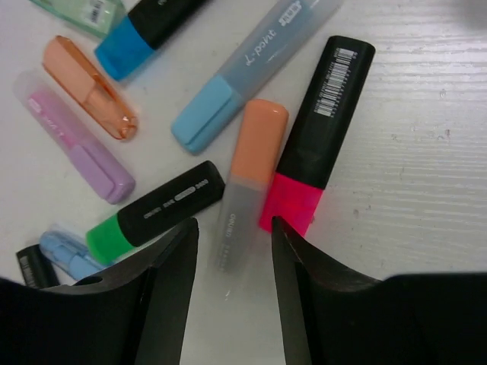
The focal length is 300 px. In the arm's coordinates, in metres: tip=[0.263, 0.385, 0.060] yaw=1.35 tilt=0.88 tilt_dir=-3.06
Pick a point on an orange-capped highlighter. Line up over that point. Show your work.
Orange-capped highlighter: pixel (247, 179)
Spot straight below the gripper: (249, 217)
Offset right in the image ≈ 0.001 m
Offset up in the image ≈ 0.021 m
Image right, in the arm's axes = (cos(yaw), sin(yaw)) = (cos(1.35), sin(1.35)) = (0.219, 0.976)
Image up, in the arm's axes = (-sin(yaw), cos(yaw)) = (-0.976, 0.219)
Move = offset right × image right + offset up × image up = 0.001 × (0.219, 0.976) + 0.021 × (-0.976, 0.219) = (-0.020, 0.006) m
Target = tip + move = (0.263, 0.385) + (-0.020, 0.006) = (0.243, 0.391) m
Distance to move = √((-0.020)² + 0.006²) = 0.021 m
Lined up already (within 0.02 m)? 0.021 ≥ 0.02, so no
